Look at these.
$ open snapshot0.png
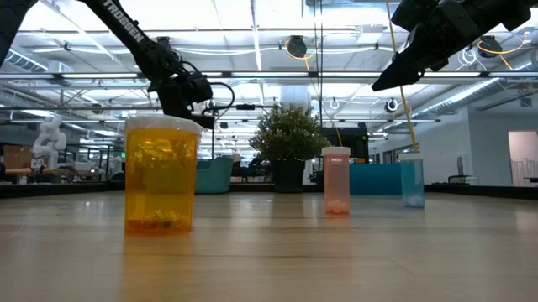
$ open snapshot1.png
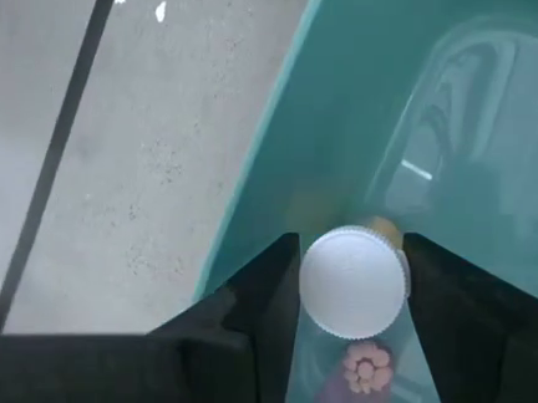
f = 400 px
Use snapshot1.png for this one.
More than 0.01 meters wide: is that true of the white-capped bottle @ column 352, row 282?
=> yes
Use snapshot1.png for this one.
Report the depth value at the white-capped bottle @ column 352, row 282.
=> 0.10 meters
